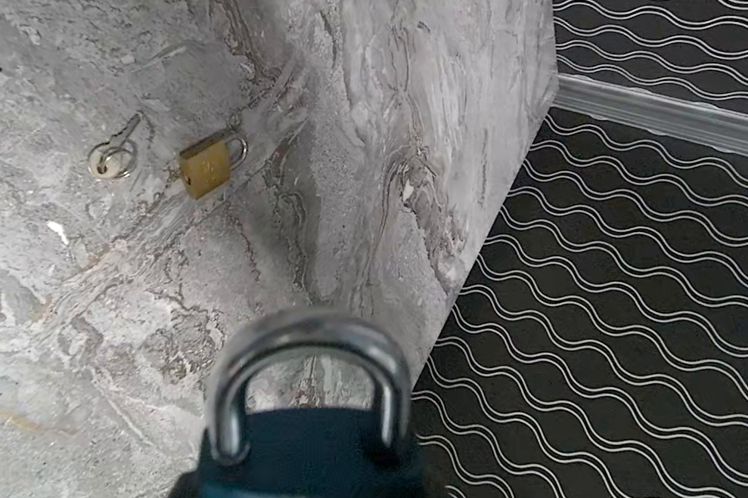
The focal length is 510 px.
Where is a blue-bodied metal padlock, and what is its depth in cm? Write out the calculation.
Pixel: (307, 477)
Opposite edges: (200, 464), (414, 443)
Apparent span = sqrt((414 - 200)**2 + (464 - 443)**2) = 215 px
Actual span ~ 3.6 cm
Distance from the camera = focal length * actual span / apparent span = 510 * 3.6 / 215 = 8.5 cm
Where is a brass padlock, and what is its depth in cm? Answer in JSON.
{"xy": [206, 162], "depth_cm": 26.8}
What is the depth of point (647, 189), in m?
0.711
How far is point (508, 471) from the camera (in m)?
0.644
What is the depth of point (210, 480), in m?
0.081
